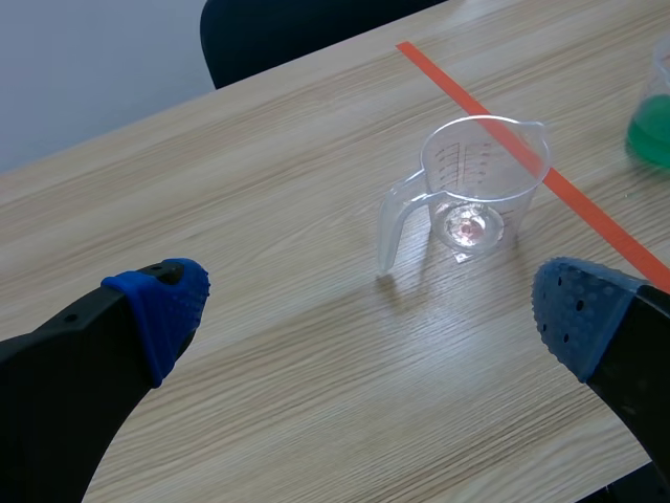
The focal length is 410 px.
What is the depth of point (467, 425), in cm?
28.2
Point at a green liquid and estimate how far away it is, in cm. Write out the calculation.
Location: (650, 125)
Endpoints: (648, 99), (648, 160)
Apparent size = 160 − 99 = 61 px
Real size ≈ 5.4 cm
Depth = focal length × real size / apparent size = 410 × 5.4 / 61 = 36.3 cm
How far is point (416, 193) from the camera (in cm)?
30.8
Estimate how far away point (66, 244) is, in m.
0.448
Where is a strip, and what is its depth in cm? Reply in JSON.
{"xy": [612, 233], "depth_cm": 34.6}
